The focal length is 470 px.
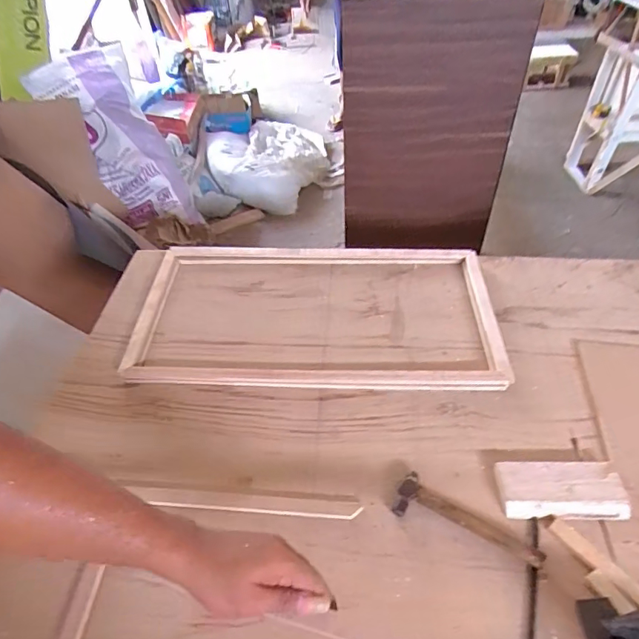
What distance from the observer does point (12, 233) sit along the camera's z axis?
53.76 inches

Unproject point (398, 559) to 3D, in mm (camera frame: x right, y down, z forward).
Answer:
(97, 293, 580)

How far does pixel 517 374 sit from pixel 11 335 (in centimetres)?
124.9

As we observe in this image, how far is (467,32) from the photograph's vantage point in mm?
1063

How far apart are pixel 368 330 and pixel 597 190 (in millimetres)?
1733

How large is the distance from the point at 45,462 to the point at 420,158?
3.965ft

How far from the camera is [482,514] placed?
612 millimetres

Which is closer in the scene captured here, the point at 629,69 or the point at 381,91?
the point at 381,91

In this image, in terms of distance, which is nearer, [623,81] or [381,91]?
[381,91]

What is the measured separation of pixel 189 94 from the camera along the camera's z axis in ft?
6.608

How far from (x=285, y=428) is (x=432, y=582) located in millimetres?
279

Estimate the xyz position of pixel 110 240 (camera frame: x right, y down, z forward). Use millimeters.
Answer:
(-718, -271, 1624)

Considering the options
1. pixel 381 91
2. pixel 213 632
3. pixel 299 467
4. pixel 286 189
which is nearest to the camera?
pixel 213 632

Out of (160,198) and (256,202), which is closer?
(160,198)

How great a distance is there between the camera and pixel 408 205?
146.6 cm

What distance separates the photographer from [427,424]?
0.697 m

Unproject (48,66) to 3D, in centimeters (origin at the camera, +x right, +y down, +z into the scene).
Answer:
(-91.6, -85.6, 160.2)

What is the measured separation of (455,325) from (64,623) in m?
0.678

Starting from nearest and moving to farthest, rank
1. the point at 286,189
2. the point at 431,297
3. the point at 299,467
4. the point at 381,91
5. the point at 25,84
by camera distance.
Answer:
the point at 299,467 < the point at 431,297 < the point at 381,91 < the point at 25,84 < the point at 286,189

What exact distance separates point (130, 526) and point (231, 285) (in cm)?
54.5

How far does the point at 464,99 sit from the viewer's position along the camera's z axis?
1196 mm

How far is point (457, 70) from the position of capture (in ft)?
3.751

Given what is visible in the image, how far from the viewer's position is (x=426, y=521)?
1.975 feet
